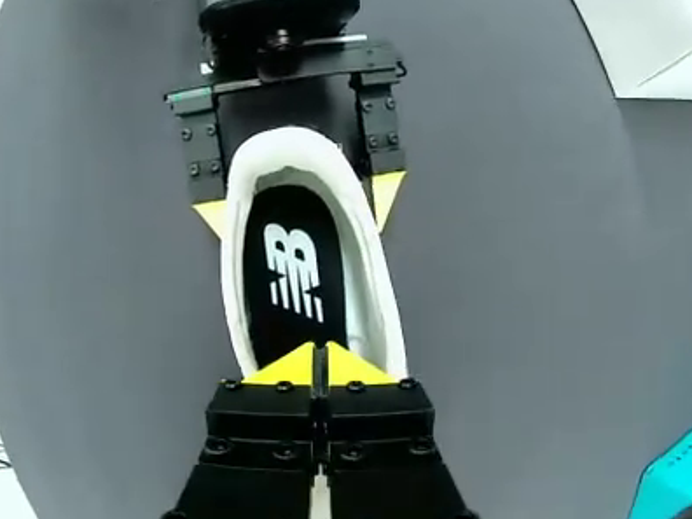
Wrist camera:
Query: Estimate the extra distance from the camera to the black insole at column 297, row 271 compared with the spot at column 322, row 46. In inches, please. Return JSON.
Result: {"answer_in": 1.5}
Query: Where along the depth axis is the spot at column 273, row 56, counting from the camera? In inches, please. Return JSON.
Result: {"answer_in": 6.5}
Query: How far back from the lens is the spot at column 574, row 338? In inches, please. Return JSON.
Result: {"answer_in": 10.1}
